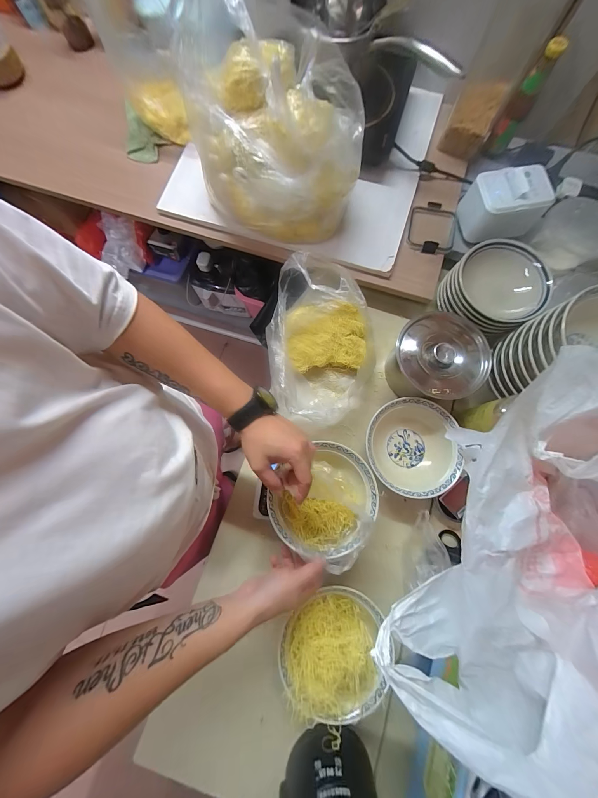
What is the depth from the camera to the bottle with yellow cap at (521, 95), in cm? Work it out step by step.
Edges: (562, 35), (489, 156)
True span across the view ≈ 30.0 cm
Apparent span = sqrt((562 - 489)^2 + (156 - 35)^2) = 141 px
Focal length ≈ 270 px
Depth = focal length * true span / apparent span = 270 * 30.0 / 141 = 57.4 cm
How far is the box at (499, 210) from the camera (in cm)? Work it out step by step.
Edges: (458, 204), (552, 204)
True span across the view ≈ 20.7 cm
Apparent span = 552 - 458 = 94 px
Depth = focal length * true span / apparent span = 270 * 20.7 / 94 = 59.5 cm
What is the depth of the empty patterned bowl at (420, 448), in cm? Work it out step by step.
Edges: (414, 397), (414, 499)
True span across the view ≈ 20.4 cm
Apparent span = 499 - 397 = 102 px
Depth = focal length * true span / apparent span = 270 * 20.4 / 102 = 54.0 cm
